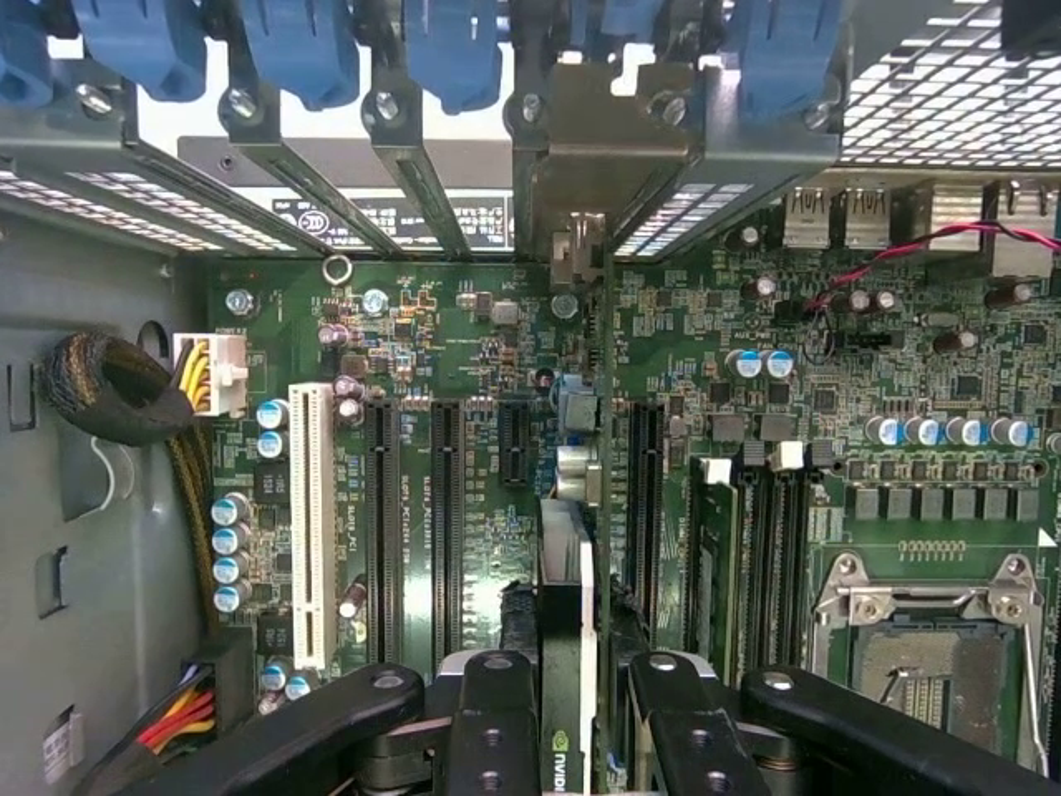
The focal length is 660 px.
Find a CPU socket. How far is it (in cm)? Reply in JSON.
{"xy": [929, 640], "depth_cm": 21.1}
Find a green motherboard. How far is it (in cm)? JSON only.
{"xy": [448, 332], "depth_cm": 20.2}
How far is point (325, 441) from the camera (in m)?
0.197
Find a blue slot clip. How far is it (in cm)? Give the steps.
Location: (448, 48)
Edges: (405, 57), (501, 57)
Size in pixels = 501 − 405 = 96 px
Physical size ≈ 1.2 cm
Distance = focal length × physical size ÷ size in pixels = 660 × 1.2 ÷ 96 = 8.2 cm
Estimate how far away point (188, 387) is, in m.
0.174
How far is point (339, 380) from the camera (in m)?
0.194
